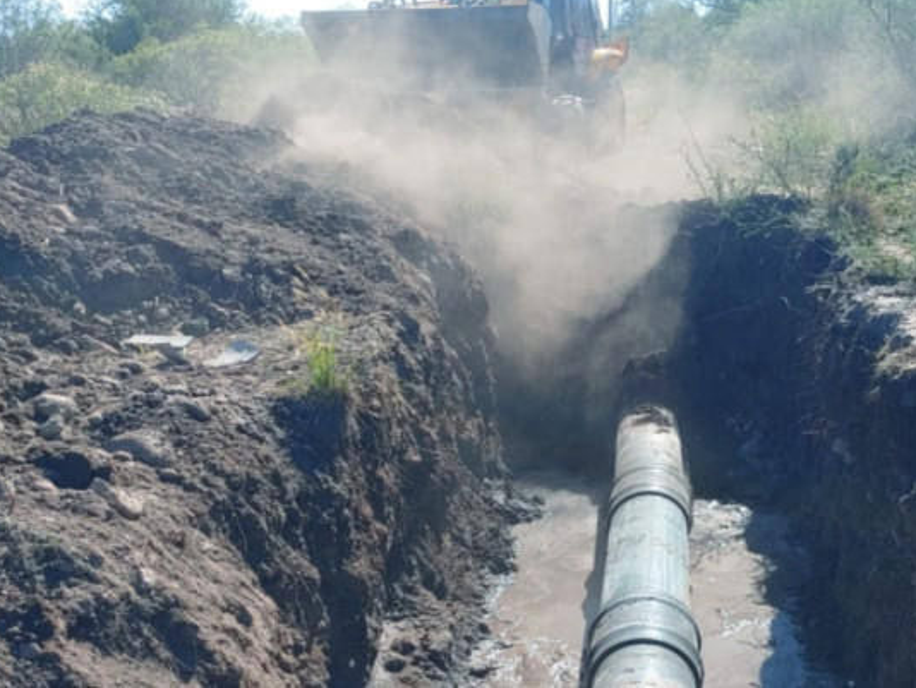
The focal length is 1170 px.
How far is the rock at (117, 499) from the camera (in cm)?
579.3
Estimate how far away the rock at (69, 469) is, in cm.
587.5
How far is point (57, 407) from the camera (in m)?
6.516
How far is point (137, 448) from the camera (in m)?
6.355
